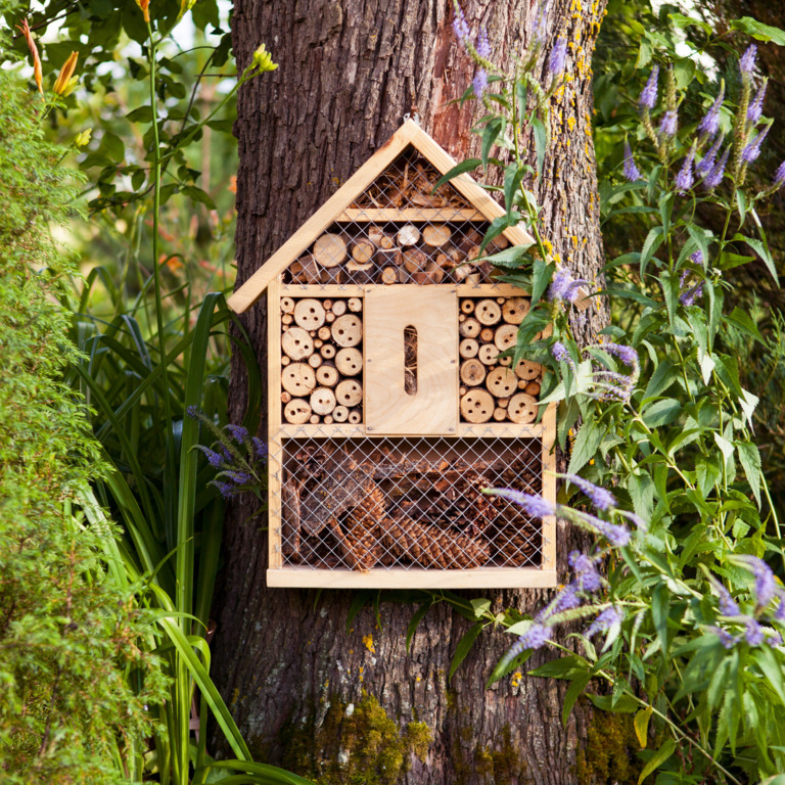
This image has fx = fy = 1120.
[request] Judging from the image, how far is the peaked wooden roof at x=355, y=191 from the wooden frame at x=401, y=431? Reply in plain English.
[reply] Estimated: 21.1 centimeters.
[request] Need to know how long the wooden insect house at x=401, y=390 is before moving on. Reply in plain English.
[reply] It measures roughly 38.9 centimeters.
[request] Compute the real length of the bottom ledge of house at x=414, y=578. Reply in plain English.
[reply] Around 25.0 centimeters long.
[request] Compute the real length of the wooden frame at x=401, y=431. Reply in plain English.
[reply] That's around 37.2 centimeters.
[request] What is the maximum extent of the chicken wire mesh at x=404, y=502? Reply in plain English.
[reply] 24.0 centimeters.
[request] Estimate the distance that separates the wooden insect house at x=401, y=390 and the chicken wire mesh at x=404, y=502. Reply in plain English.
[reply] About 10.2 centimeters.
